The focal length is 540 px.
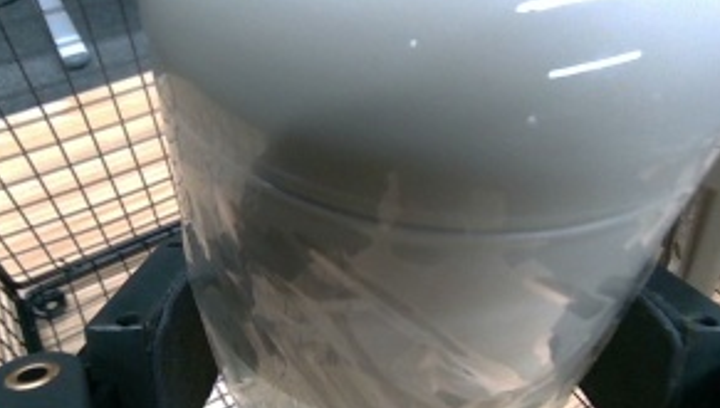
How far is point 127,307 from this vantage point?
2.79 inches

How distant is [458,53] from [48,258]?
28.3cm

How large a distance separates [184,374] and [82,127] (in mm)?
292

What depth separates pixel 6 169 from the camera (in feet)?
0.969

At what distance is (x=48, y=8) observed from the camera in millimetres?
1406

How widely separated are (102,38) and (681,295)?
1529 millimetres

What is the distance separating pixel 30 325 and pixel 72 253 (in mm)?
42

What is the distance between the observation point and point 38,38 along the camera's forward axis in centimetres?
137.2

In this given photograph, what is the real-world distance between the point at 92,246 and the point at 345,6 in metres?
0.272

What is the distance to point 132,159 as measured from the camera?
310 mm

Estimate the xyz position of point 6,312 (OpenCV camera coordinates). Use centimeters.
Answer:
(-16.2, 5.0, 23.5)

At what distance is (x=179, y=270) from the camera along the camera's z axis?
0.272 feet

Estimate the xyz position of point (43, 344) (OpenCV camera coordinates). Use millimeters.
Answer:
(-142, 63, 229)

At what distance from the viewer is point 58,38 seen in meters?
1.339

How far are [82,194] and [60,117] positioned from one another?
9.1cm

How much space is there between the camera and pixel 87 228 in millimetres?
274

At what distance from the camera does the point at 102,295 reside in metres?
0.249

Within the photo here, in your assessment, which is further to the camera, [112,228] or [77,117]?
[77,117]

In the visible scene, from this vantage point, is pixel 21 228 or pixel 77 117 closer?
pixel 21 228

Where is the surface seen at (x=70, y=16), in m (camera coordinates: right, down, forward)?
(-0.766, -0.497, 1.408)
